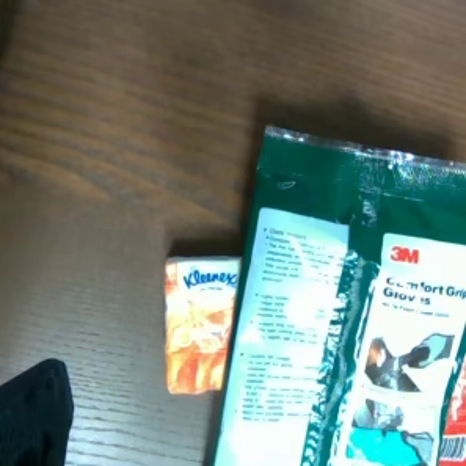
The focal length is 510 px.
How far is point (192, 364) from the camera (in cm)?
28.0
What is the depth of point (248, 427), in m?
0.281
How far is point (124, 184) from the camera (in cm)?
30.7
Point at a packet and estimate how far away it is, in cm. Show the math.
Pixel: (375, 226)
Opposite edges: (238, 307), (465, 351)
Size in the image = √((465 - 238)² + (351 - 307)²) = 231 px
Real size ≈ 13.3 cm
Depth = focal length × real size / size in the image = 510 × 13.3 / 231 = 29.4 cm
